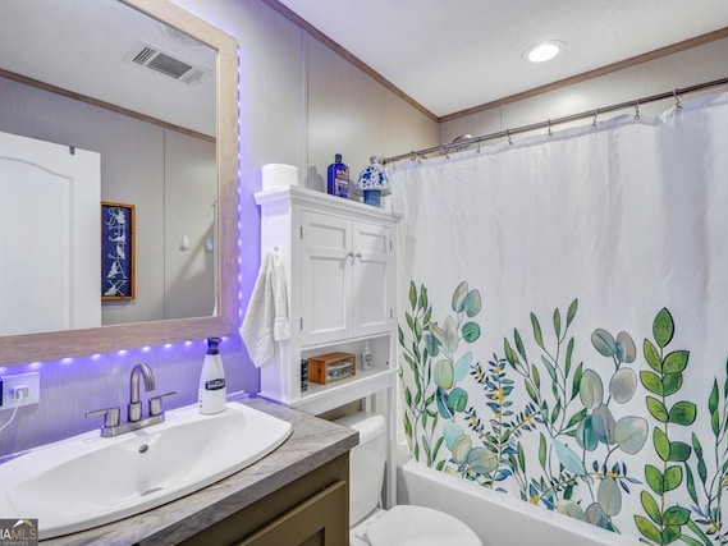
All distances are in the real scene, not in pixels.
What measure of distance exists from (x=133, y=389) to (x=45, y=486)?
0.28 meters

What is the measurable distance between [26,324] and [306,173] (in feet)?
3.66

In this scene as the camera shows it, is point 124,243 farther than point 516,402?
No

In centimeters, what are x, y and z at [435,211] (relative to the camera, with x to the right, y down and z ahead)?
(36, -30, 191)

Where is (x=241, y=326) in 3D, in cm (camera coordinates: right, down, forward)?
(-44, 19, 139)

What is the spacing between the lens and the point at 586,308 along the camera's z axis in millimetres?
1522

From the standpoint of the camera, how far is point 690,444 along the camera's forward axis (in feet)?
4.39

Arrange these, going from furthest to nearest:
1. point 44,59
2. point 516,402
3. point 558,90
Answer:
point 558,90 → point 516,402 → point 44,59

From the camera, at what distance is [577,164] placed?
60.8 inches

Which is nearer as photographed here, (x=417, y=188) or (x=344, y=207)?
(x=344, y=207)

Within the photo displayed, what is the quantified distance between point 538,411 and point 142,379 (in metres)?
1.49

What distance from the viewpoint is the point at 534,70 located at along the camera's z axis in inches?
82.5

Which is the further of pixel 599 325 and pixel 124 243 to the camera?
pixel 599 325

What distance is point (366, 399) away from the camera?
188 centimetres

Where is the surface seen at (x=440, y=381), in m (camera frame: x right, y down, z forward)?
(0.38, 0.53, 1.88)

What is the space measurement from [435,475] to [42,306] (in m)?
1.70

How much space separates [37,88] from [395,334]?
1.54 meters

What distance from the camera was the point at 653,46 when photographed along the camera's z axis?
1883 mm

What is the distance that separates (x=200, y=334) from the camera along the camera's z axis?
129cm

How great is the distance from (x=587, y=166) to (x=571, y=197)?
0.42ft

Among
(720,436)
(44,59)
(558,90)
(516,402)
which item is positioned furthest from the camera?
(558,90)

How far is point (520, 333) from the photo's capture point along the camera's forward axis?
1661 mm

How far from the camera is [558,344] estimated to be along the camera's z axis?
158cm
